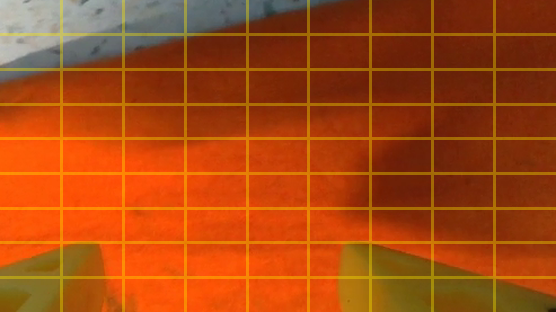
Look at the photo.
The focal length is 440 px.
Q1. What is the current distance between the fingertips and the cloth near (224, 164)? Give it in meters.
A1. around 0.028 meters

